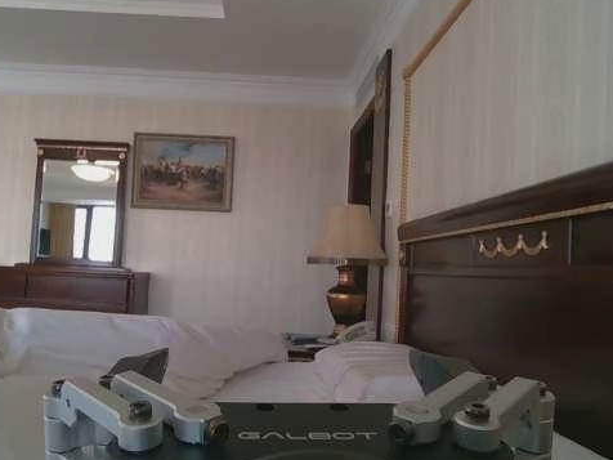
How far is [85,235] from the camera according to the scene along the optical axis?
3.79 m

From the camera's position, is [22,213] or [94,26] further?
[22,213]

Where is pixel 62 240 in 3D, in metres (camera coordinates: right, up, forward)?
(-1.887, -0.079, 3.763)

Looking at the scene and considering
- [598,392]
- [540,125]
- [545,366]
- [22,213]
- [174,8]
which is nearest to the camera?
[598,392]

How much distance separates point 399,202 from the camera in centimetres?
253.7

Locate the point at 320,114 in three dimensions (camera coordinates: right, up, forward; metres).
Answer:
(0.101, 0.922, 4.076)

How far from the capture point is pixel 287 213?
13.101ft

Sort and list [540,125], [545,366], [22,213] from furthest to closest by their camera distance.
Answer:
[22,213]
[540,125]
[545,366]

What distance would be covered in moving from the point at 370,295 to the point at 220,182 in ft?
5.29

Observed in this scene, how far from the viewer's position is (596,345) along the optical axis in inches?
39.31

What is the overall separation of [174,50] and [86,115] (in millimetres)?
929

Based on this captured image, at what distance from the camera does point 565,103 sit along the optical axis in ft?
4.02

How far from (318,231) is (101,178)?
1746mm

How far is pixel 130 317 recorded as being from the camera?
1.23m

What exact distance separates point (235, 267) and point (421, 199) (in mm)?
2029

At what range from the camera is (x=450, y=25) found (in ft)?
6.63

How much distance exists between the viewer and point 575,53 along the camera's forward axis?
1.21 metres

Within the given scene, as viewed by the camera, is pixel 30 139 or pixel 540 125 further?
pixel 30 139

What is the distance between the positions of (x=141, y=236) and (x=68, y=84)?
1.34m

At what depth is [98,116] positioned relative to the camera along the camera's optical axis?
12.773ft

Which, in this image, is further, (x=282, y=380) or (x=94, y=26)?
(x=94, y=26)

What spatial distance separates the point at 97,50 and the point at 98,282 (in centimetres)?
167.0

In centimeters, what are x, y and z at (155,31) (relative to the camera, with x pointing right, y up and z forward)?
(-99.6, 130.5, 327.6)
